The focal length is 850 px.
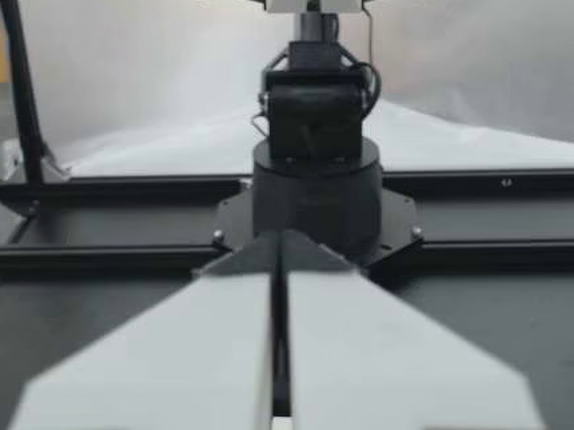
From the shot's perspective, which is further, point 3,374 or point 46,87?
point 46,87

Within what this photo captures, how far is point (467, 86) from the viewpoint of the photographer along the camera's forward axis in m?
1.176

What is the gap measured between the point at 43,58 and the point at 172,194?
261 millimetres

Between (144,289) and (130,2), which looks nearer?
(144,289)

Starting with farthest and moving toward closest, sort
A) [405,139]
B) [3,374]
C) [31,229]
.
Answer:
[405,139]
[31,229]
[3,374]

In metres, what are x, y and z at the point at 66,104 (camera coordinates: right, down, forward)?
(-0.280, -0.140, 1.085)

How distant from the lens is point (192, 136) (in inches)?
44.99

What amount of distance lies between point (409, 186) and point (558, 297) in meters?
0.254

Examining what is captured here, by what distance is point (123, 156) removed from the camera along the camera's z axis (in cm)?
108.2

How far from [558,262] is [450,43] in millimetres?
461

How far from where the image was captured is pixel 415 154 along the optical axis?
107.1cm

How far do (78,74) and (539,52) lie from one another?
591 millimetres

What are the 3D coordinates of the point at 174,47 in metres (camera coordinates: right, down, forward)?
(-0.147, -0.218, 1.119)

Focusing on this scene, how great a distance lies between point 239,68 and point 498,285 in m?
0.542

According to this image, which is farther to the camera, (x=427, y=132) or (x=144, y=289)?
(x=427, y=132)

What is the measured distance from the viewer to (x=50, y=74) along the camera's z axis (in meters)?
1.062

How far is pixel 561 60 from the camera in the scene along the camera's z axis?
3.635ft

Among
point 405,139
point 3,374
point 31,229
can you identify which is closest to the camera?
point 3,374

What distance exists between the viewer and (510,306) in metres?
0.728

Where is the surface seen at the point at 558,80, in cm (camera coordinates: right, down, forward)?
(35.1, -17.3, 111.9)

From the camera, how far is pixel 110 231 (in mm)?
875

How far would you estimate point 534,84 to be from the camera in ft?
3.719

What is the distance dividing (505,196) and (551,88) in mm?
261
